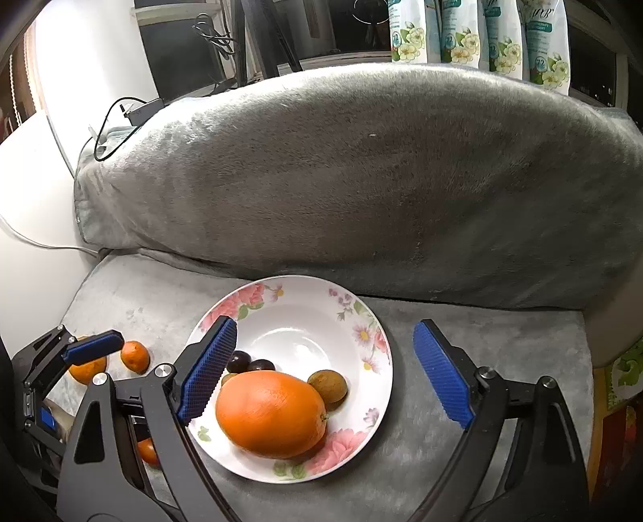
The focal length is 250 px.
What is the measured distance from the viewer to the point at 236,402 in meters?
0.126

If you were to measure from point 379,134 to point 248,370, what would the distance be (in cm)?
19.7

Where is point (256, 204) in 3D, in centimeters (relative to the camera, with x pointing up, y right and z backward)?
(3.7, -5.1, -18.2)

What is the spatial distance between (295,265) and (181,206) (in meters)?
0.126

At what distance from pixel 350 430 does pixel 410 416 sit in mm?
50

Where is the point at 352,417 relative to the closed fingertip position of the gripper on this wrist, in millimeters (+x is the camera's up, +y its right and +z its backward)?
(-77, 19, -14)

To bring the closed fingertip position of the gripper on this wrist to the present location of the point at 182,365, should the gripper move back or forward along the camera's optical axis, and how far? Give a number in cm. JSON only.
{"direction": "back", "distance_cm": 5.6}

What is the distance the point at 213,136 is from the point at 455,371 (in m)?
0.195

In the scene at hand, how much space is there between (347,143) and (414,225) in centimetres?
7.2

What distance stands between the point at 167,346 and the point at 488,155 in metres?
0.338

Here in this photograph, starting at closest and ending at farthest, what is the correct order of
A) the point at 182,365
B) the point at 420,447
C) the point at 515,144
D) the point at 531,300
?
1. the point at 182,365
2. the point at 515,144
3. the point at 420,447
4. the point at 531,300

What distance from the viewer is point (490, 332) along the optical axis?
0.177 metres

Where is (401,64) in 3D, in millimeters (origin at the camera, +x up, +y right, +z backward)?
(117, 48, -114)

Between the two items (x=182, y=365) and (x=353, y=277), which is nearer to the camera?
(x=182, y=365)

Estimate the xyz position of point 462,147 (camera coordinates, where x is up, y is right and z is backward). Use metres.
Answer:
(0.060, 0.079, -0.115)

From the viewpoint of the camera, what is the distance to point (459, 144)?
4.51 inches

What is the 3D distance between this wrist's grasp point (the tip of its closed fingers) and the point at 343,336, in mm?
74

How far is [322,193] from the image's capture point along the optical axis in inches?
6.43

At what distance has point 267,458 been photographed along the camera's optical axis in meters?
0.127

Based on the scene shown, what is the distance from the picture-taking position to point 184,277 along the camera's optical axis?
302 millimetres

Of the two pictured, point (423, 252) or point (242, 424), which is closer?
point (242, 424)

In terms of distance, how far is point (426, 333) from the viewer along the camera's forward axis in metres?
0.100

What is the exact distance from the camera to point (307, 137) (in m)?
0.139

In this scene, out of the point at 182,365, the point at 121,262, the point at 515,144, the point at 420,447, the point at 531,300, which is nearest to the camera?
the point at 182,365

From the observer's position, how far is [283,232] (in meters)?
0.196

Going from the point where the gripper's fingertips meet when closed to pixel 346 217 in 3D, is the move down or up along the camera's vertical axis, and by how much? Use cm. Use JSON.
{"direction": "up", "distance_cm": 6.1}

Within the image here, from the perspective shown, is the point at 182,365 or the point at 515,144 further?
the point at 515,144
